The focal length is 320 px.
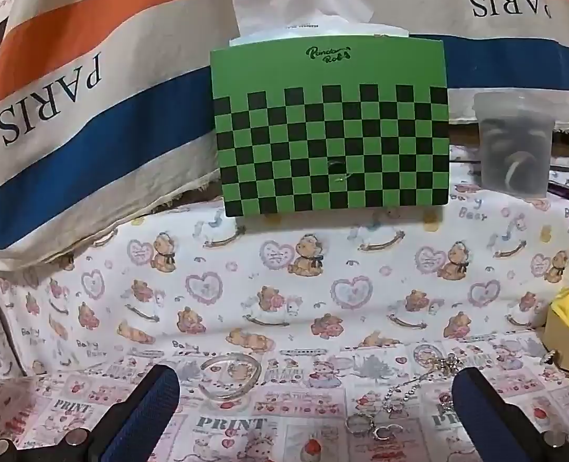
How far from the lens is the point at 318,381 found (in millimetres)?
247

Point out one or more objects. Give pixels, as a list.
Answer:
- silver chain (420,379)
- clear bangle (229,374)

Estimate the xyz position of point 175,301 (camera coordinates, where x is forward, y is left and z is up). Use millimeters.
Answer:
(295, 106, -65)

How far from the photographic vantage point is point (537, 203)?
0.779ft

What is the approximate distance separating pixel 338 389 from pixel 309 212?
0.147 m

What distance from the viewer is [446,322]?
0.277 meters

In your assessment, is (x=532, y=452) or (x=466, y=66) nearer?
(x=532, y=452)

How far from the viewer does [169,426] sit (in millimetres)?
203

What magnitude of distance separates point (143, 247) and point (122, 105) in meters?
0.134

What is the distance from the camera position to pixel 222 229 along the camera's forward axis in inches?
10.80

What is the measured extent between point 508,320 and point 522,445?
28.7cm

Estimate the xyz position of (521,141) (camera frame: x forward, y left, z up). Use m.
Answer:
(0.244, -0.225, 0.097)

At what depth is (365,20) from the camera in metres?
0.265

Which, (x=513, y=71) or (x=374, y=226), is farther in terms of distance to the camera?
(x=513, y=71)

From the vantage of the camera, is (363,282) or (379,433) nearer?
(379,433)

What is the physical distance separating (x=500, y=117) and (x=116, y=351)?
479 millimetres

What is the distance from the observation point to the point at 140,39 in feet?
0.762

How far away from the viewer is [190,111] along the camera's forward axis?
0.282 metres
